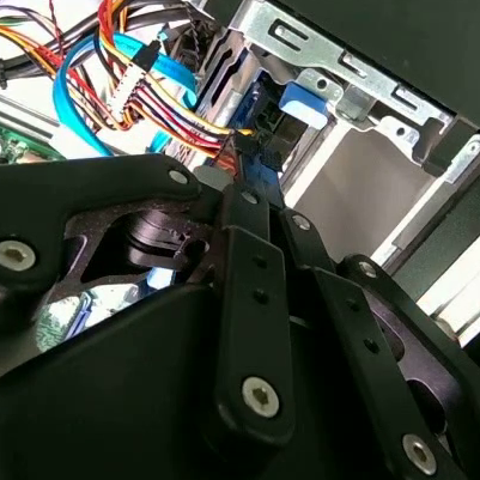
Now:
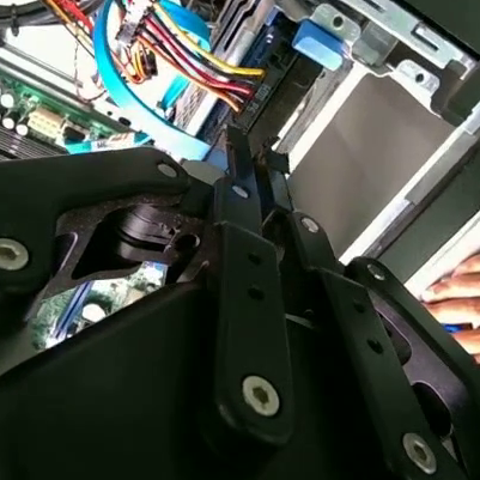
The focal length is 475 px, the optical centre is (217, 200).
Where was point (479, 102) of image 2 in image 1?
[457, 154]
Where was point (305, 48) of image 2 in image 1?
[291, 110]
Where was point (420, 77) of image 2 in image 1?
[401, 130]
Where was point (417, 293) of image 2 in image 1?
hidden
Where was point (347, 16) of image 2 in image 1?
[330, 79]
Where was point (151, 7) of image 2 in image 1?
[143, 79]
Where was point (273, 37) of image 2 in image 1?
[259, 94]
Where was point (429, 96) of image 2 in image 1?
[410, 147]
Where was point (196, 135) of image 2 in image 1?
hidden
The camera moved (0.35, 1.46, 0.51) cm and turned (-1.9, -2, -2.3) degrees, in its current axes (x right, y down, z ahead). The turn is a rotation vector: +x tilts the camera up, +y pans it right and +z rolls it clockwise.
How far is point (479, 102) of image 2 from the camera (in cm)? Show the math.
In image 1: (457, 154)
Lens distortion: small
Corrected for the turn = (457, 154) rotated by (1.9, 2, 2.3) degrees = (481, 147)
Shift in y = 147 - 102 = 45 px
Pixels from centre = 147 - 200 = -53 px
Depth = (focal length × move down - pixels from centre × move ahead) / shift = (475 × 1.46 - (-53) × 0.51) / 45 = (693.5 - (-27.03)) / 45 = 720.53 / 45 = 16.0 cm
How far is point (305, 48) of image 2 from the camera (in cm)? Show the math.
In image 1: (291, 110)
Lens distortion: small
Corrected for the turn = (291, 110) rotated by (1.9, 2, 2.3) degrees = (313, 96)
Shift in y = 96 - 48 = 48 px
Pixels from centre = 96 - 200 = -104 px
Depth = (focal length × move down - pixels from centre × move ahead) / shift = (475 × 1.46 - (-104) × 0.51) / 48 = (693.5 - (-53.04)) / 48 = 746.54 / 48 = 15.6 cm
